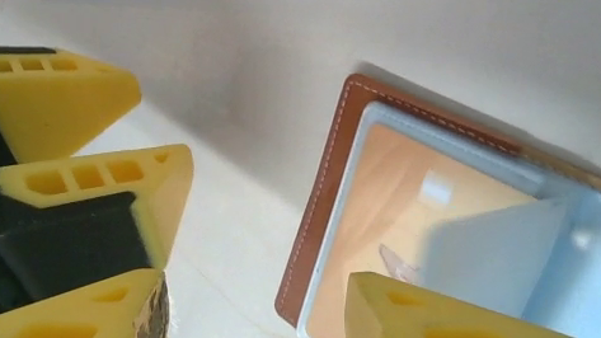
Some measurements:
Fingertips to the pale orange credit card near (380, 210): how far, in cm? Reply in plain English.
Straight-line range from the fingertips to the pale orange credit card near (380, 210): 7.5 cm.
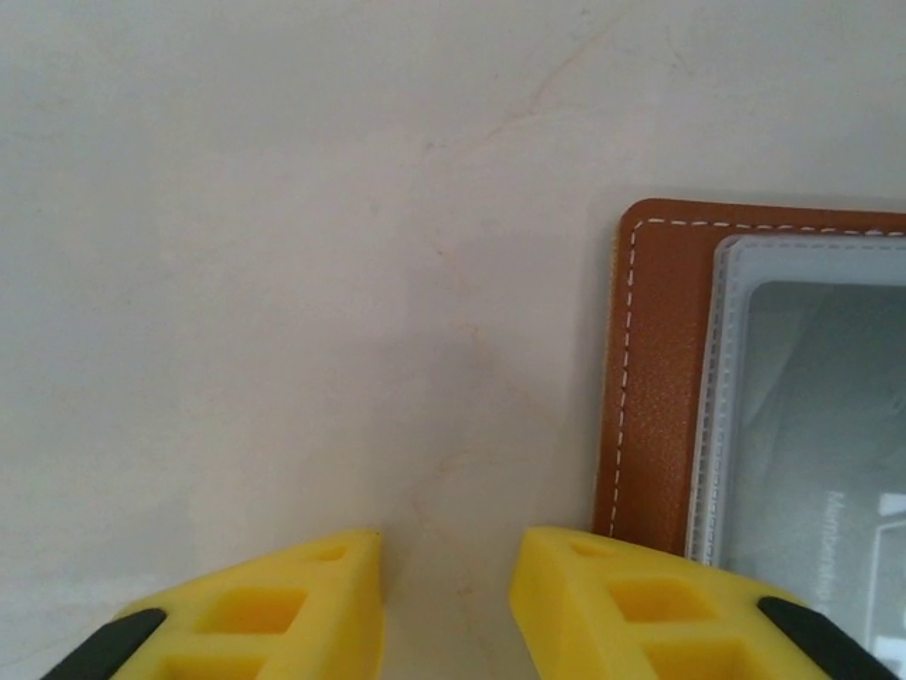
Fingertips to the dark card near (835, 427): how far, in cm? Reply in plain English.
Straight-line range from the fingertips to the dark card near (835, 427): 5.9 cm.
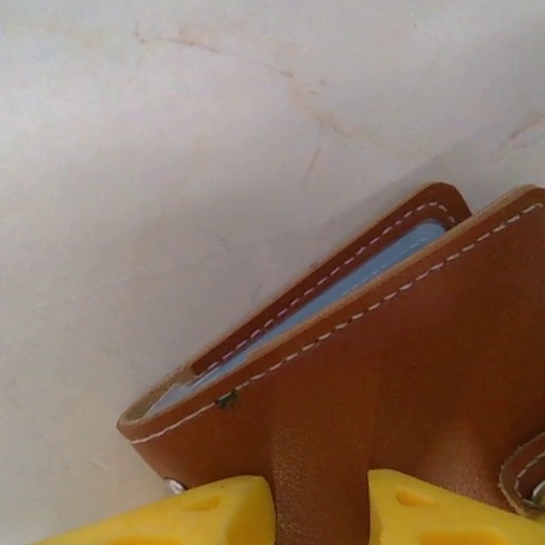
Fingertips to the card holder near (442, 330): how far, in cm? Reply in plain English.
Straight-line range from the fingertips to the card holder near (442, 330): 3.8 cm.
